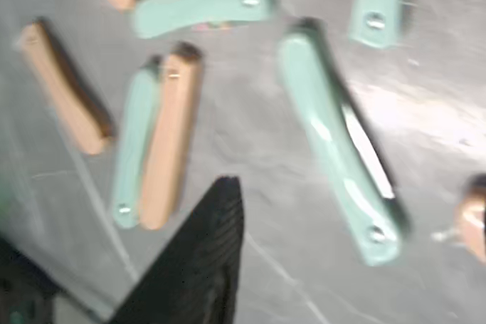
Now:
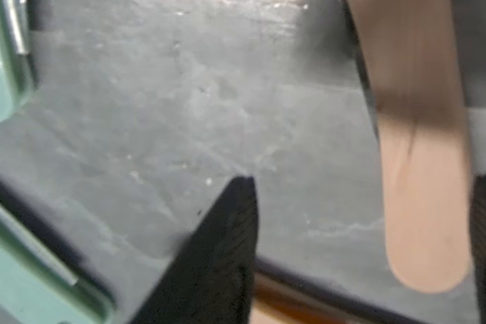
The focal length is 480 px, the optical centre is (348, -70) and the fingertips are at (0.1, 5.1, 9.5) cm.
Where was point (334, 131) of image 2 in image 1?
out of view
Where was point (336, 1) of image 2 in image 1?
out of view
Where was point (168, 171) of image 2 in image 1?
[479, 115]
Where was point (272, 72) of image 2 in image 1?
out of view
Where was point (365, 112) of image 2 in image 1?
out of view
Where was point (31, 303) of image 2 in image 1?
[356, 206]
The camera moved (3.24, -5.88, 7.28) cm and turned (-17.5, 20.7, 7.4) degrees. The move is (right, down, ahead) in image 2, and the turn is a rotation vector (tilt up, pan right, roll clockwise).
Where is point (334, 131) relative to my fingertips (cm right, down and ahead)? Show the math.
In image 1: out of view, so can't triangulate
Depth by eye ≈ 11.9 cm
Right of the camera ≈ -0.3 cm
Down from the camera ≈ 4.7 cm
From the fingertips = (right, down, depth) - fingertips = (-0.3, 4.7, 11.9) - (0.1, 5.1, 9.5) = (-0.4, -0.4, 2.4) cm
Is that point where the fingertips would close? no
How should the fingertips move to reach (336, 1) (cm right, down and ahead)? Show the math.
In image 1: out of view, so can't triangulate
Depth by eye ≈ 10.7 cm
Right of the camera = (x - centre x) * depth / focal length = (336 - 348) * 10.7 / 480 = -0.3 cm
Down from the camera = (y - centre y) * depth / focal length = (1 - (-70)) * 10.7 / 480 = 1.6 cm
From the fingertips = (right, down, depth) - fingertips = (-0.3, 1.6, 10.7) - (0.1, 5.1, 9.5) = (-0.4, -3.5, 1.2) cm
Is that point where the fingertips would close? no
